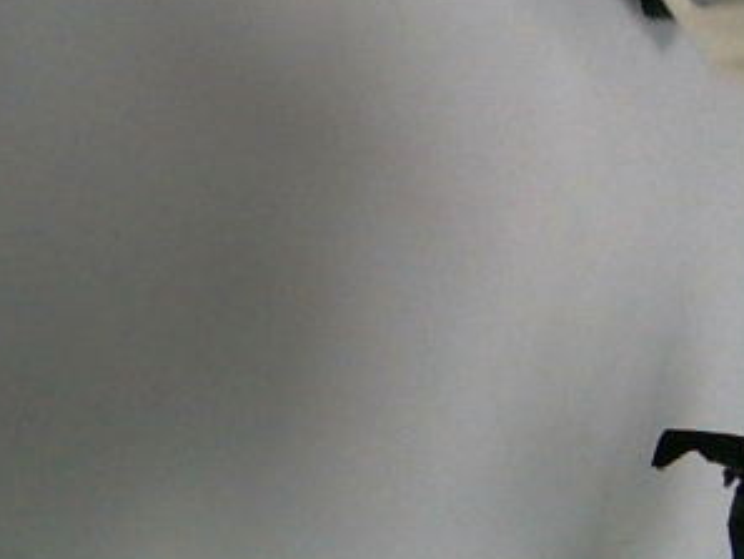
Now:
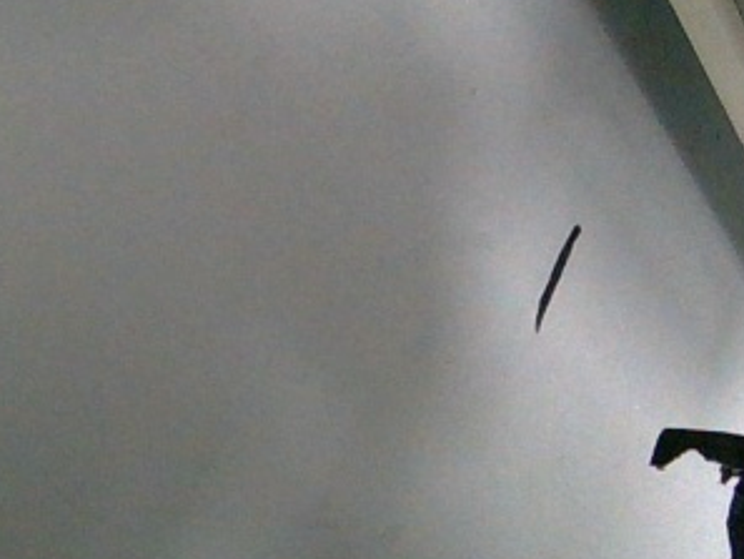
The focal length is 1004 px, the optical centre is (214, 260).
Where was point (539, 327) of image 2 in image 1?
out of view
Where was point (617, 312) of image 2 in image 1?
out of view
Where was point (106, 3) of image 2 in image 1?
out of view
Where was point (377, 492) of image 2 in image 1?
out of view
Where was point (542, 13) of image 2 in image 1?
out of view
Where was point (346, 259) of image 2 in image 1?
out of view
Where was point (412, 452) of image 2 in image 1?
out of view
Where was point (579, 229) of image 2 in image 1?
out of view
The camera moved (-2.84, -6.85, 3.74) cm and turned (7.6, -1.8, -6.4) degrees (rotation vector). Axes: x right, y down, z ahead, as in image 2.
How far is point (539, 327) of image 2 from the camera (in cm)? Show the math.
Same point in image 1: out of view, so can't triangulate
Depth by eye ≈ 18.2 cm
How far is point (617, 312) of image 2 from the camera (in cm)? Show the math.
Same point in image 1: out of view, so can't triangulate
Depth by eye ≈ 20.2 cm
